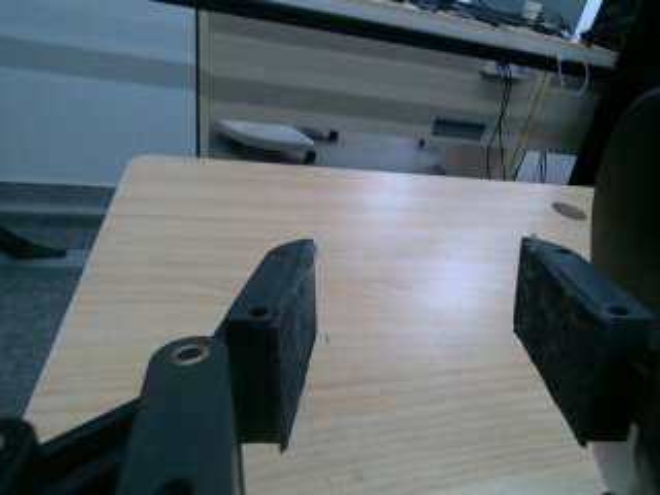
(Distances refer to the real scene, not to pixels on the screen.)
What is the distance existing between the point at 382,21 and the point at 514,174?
940mm

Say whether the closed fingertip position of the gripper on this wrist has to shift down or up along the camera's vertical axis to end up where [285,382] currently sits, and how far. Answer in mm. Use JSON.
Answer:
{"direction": "down", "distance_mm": 22}

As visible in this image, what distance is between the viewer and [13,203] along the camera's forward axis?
1.415 meters

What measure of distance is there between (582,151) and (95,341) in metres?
1.629

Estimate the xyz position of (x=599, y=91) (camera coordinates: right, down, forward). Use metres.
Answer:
(0.998, -0.580, 1.566)

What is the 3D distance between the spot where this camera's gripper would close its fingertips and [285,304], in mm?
43

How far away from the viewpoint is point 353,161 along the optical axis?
2153mm

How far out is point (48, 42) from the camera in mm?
1223

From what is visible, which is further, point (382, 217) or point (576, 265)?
point (382, 217)

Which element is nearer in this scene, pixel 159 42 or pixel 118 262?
pixel 118 262

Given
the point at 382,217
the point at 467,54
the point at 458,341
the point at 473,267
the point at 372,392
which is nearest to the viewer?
the point at 372,392

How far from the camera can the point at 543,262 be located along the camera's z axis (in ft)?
0.282

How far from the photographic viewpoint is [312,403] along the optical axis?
27.6cm

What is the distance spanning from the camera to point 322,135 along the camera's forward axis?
236.0cm

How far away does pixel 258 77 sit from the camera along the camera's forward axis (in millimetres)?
1425

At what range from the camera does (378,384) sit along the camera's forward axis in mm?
294

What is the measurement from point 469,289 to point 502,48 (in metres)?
1.051

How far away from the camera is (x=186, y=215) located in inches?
17.01

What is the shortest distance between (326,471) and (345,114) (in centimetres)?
145.7

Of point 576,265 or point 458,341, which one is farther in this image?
point 458,341

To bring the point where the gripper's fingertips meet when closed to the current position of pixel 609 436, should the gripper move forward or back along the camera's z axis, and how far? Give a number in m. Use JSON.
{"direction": "back", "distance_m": 0.038}

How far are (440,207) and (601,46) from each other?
5.421ft

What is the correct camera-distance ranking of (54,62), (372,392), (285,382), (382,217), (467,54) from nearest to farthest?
(285,382)
(372,392)
(382,217)
(467,54)
(54,62)

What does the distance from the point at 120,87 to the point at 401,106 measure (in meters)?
0.881

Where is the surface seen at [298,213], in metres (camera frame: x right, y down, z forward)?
(-0.032, -0.035, 0.466)

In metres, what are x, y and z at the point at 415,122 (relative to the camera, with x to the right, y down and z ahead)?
(0.315, -0.457, 1.617)

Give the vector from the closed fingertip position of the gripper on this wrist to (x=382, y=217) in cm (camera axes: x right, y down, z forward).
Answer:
(3.7, -3.4, 37.5)
